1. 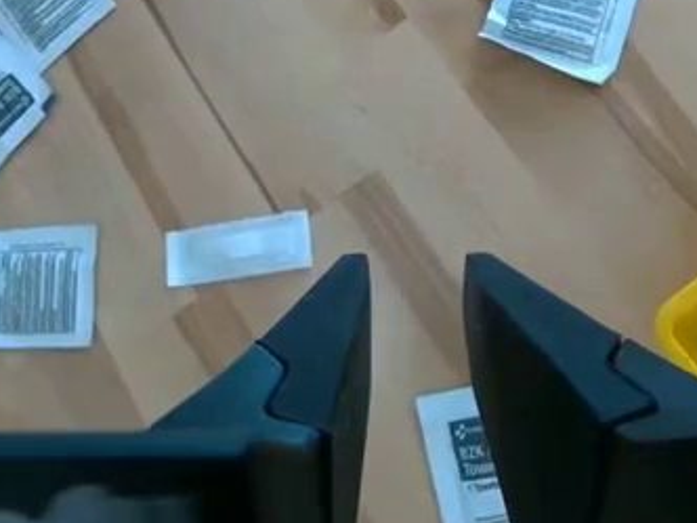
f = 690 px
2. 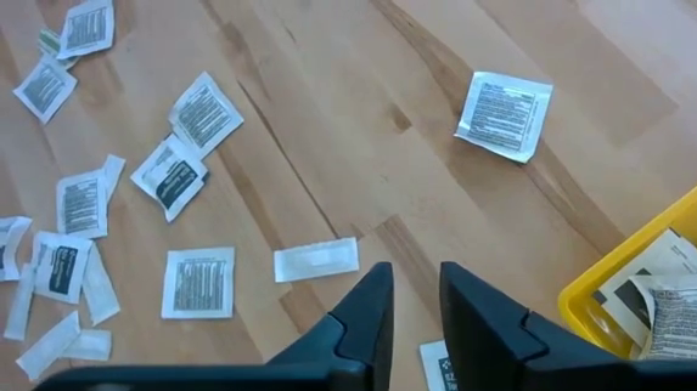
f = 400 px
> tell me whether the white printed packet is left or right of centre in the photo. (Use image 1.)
left
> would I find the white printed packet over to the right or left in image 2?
left
